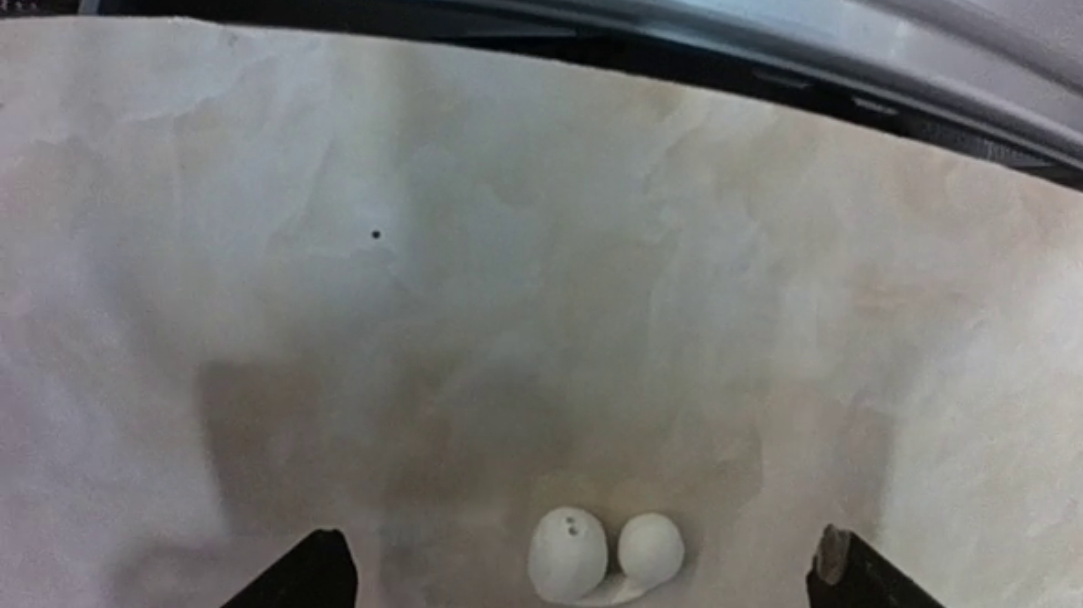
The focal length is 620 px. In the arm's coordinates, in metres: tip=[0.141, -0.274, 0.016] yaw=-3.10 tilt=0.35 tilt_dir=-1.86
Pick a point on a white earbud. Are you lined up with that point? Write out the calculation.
White earbud: pixel (603, 557)
Where the gripper would land: (576, 547)
Gap right in the picture ≈ 0.006 m
Gap up in the picture ≈ -0.003 m
Picture right, in the arm's axes = (cos(yaw), sin(yaw)) = (cos(-3.10), sin(-3.10)) = (-0.999, -0.042)
Picture up, in the arm's axes = (-sin(yaw), cos(yaw)) = (0.042, -0.999)
Move = gap right · picture right + gap up · picture up = 0.006 · (-0.999, -0.042) + (-0.003) · (0.042, -0.999) = (-0.006, 0.003) m
Target = tip + move = (0.141, -0.274) + (-0.006, 0.003) = (0.135, -0.271) m
Length of the move = √((-0.006)² + 0.003²) = 0.007 m
Lined up (within 0.02 m)? 0.007 < 0.02, so yes
